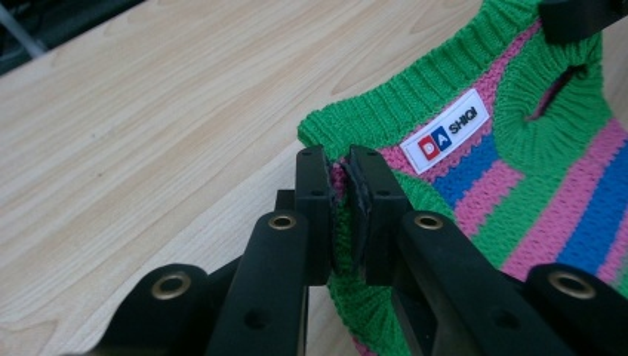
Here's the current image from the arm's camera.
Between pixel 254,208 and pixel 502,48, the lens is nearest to pixel 502,48.
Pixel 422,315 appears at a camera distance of 7.2 centimeters.
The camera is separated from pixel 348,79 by 19.9 centimeters.
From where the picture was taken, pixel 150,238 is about 15.1 centimeters away.
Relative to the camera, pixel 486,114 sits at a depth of 12.2 centimeters.
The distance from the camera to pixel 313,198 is 7.9 centimeters.
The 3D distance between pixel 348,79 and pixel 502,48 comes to 9.5 centimeters.
